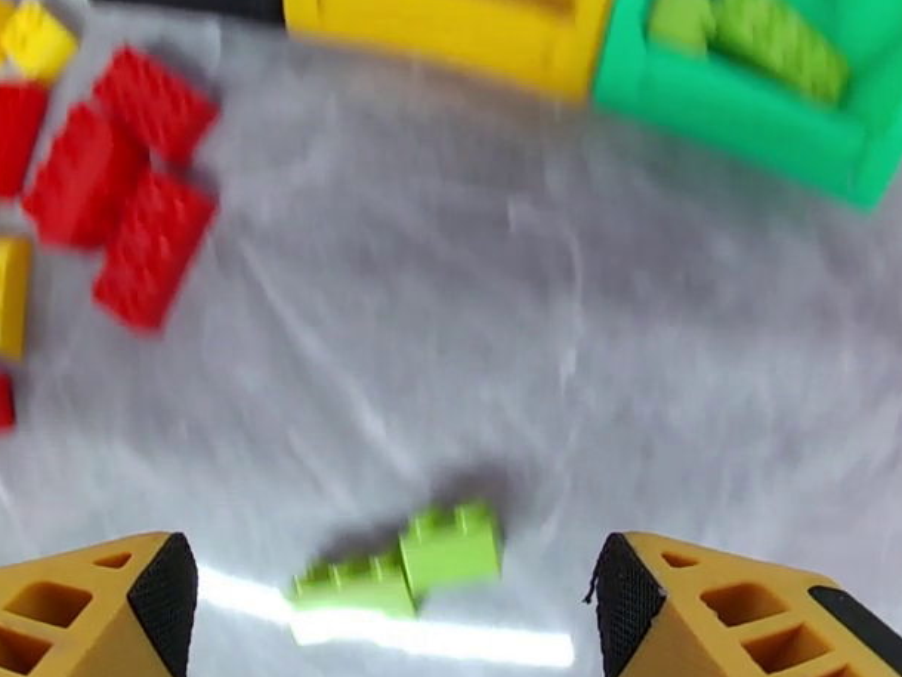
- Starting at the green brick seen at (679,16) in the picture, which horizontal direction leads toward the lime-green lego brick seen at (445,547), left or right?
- left
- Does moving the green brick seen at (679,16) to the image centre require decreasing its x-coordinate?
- yes
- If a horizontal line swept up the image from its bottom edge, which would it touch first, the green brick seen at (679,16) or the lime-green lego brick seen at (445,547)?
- the lime-green lego brick
